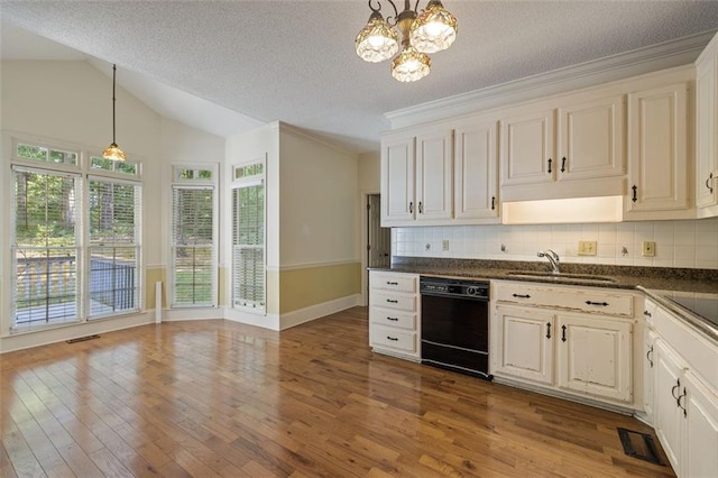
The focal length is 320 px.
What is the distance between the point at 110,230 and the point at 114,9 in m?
3.33

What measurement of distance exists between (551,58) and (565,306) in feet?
6.82

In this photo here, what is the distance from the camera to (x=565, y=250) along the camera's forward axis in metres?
2.97

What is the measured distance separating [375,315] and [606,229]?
7.60ft

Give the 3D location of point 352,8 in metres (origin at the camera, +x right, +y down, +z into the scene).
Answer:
(-0.04, -1.53, 2.11)

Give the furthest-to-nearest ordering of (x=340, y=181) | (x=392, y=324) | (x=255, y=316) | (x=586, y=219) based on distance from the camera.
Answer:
(x=340, y=181) → (x=255, y=316) → (x=392, y=324) → (x=586, y=219)

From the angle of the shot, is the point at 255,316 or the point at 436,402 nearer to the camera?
the point at 436,402

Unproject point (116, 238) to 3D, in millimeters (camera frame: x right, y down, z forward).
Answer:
(-3472, -8, 4539)

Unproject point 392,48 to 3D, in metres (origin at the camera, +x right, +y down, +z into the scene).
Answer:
(0.16, -0.94, 1.56)

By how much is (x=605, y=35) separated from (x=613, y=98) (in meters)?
0.46

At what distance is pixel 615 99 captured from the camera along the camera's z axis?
2.48 meters

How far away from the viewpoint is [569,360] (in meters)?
2.43

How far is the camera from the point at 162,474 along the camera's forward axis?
173 cm

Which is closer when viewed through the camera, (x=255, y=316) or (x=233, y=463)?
(x=233, y=463)

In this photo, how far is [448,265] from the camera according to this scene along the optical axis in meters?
3.58

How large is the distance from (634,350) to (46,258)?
6.01 meters

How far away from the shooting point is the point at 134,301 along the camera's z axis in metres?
4.73

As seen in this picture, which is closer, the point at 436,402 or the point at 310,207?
the point at 436,402

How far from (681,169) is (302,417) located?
3.25 m

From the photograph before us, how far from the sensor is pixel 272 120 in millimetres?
4371

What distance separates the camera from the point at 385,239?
21.2ft

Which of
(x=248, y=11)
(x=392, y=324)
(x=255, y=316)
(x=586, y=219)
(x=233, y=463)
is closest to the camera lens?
(x=233, y=463)

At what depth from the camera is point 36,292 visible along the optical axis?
12.5 ft
